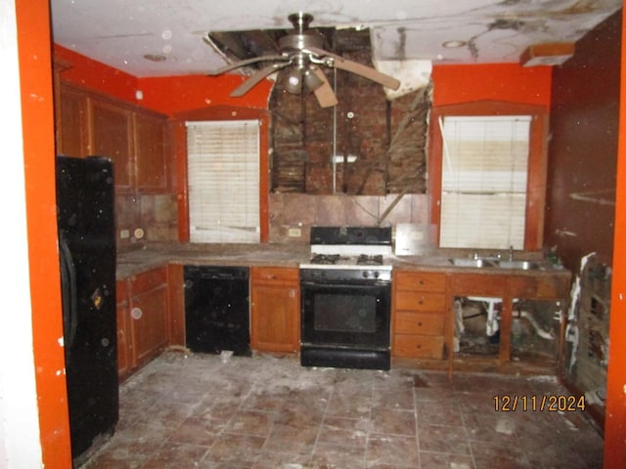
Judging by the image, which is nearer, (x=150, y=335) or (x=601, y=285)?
(x=601, y=285)

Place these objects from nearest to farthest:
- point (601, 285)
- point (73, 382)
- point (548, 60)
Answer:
point (73, 382), point (601, 285), point (548, 60)

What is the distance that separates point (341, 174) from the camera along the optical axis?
428 centimetres

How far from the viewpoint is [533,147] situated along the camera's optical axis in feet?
13.1

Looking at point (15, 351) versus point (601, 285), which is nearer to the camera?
point (15, 351)

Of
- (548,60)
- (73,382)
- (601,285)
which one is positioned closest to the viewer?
(73,382)

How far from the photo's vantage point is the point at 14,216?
4.62 ft

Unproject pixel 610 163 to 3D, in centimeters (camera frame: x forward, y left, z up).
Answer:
(280, -200, 48)

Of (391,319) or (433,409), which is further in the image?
(391,319)

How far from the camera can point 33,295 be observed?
149cm

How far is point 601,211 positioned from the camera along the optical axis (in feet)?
9.66

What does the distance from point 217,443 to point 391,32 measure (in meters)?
3.23

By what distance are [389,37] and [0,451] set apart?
351 cm

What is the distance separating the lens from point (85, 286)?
7.83ft

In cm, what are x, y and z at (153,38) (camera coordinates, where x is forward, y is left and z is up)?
(343, 132, 161)

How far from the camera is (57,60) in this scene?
2.72 m

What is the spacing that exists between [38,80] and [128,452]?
2.17 metres

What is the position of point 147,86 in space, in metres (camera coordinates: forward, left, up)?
(4.58, 1.82, 1.63)

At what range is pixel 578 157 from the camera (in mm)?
3328

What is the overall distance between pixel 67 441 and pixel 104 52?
11.0 ft

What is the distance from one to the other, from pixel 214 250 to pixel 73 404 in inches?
92.8

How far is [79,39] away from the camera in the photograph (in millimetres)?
3436

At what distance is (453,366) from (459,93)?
2.58 meters
